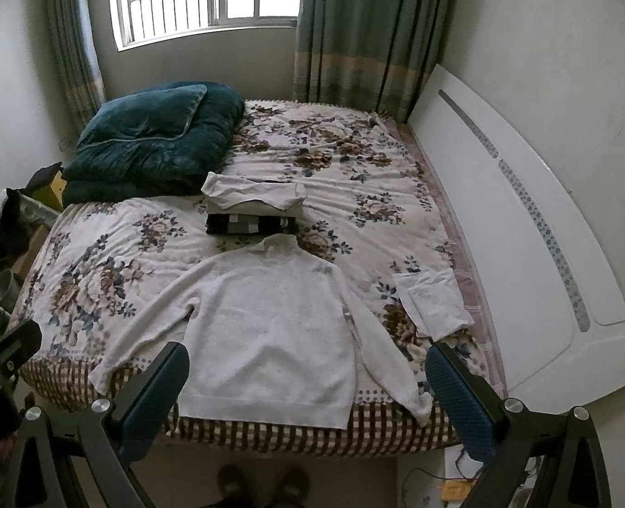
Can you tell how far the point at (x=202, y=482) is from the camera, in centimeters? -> Roughly 67.1 cm.
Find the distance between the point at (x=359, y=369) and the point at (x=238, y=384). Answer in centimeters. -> Roughly 27.8 cm.
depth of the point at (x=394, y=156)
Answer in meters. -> Roughly 1.144 m.
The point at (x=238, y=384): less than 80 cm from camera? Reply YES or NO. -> YES.
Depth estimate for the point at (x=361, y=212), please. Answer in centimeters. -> Roughly 92.4 cm.
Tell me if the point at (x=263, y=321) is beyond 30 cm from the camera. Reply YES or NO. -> YES.
